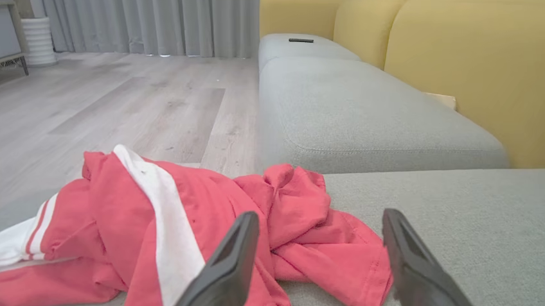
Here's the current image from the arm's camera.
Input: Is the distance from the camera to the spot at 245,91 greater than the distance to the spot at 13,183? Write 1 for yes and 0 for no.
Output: 1
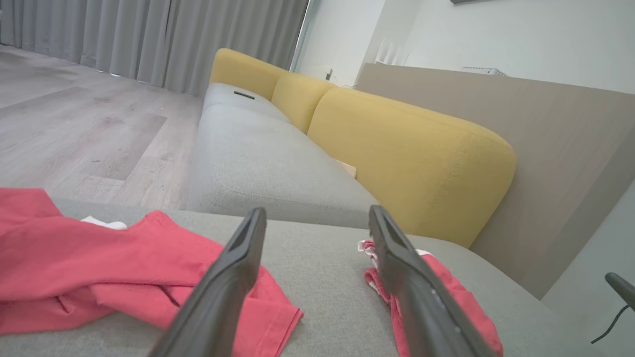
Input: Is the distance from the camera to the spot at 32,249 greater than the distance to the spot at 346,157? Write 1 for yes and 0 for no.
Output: 0
